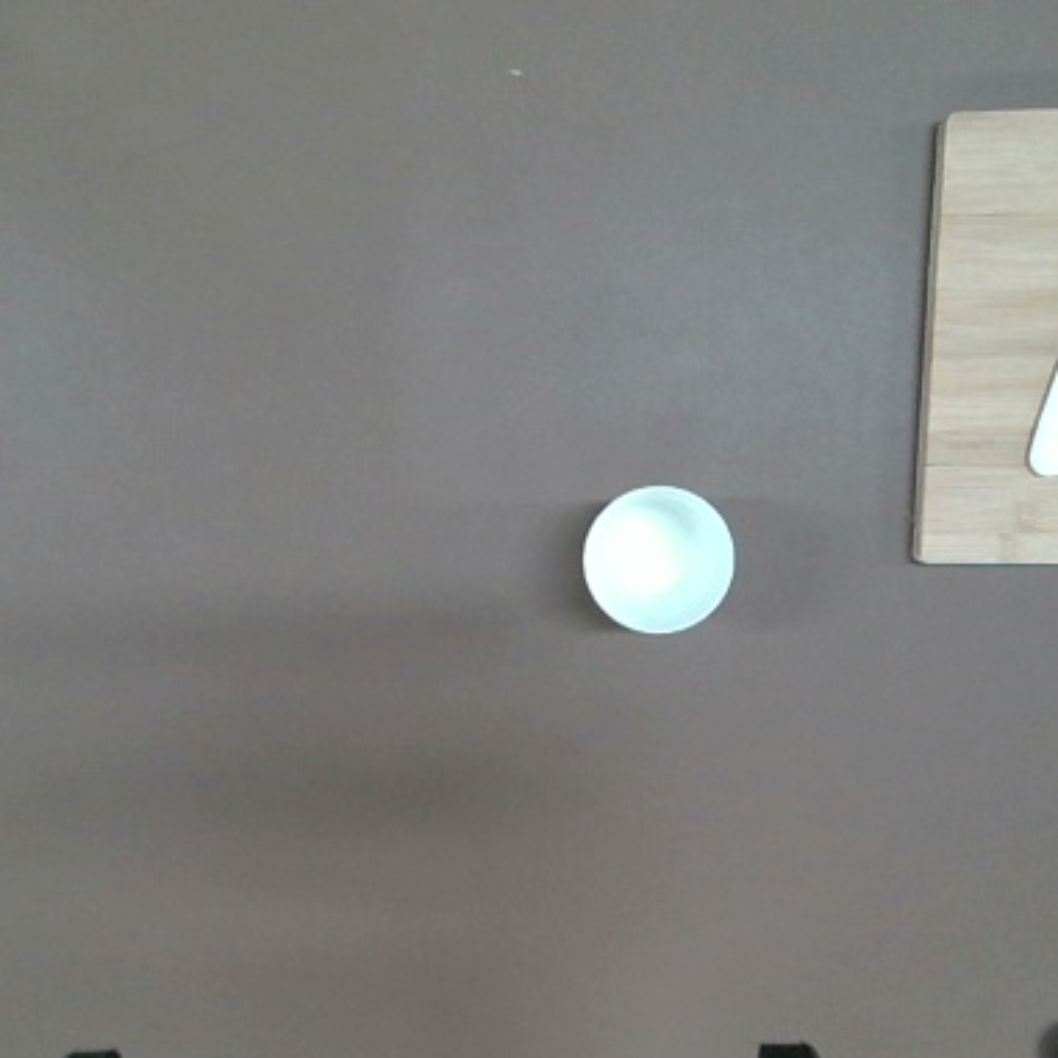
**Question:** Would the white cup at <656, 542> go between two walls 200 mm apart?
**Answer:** Yes.

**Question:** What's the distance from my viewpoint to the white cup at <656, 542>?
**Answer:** 598 mm.

